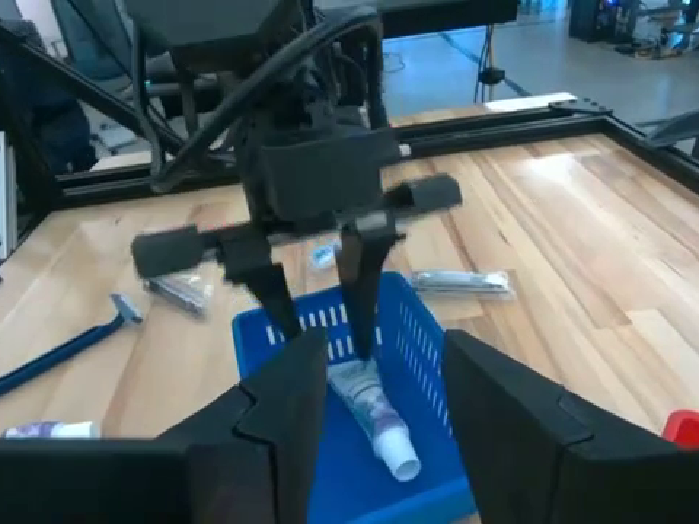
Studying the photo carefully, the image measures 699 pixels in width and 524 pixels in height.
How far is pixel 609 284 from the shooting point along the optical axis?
363 millimetres

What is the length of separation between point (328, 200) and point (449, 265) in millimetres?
221

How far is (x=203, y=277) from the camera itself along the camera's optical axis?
1.434 ft

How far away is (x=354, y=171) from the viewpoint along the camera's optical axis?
20.8cm

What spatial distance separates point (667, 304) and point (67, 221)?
2.049 ft

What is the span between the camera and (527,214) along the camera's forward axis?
0.463 m

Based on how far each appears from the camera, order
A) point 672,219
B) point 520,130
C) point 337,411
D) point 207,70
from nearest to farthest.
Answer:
point 207,70 → point 337,411 → point 672,219 → point 520,130

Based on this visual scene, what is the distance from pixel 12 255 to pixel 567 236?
57.7 cm

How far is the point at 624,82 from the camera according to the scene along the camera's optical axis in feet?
10.778

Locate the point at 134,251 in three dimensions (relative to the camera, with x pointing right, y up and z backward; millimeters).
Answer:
(-102, 5, -224)

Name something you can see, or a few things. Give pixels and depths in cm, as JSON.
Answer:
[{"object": "tube", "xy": [376, 415], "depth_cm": 25.8}]

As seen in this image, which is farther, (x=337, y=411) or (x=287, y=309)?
(x=337, y=411)

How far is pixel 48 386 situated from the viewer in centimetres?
34.3

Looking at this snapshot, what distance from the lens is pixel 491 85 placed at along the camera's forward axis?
45.34 inches

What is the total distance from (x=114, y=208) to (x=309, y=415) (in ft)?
1.940

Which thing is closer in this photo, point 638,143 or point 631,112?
point 638,143

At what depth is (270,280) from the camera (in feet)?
0.813

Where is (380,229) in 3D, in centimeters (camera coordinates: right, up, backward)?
(1.7, 1.8, -26.4)
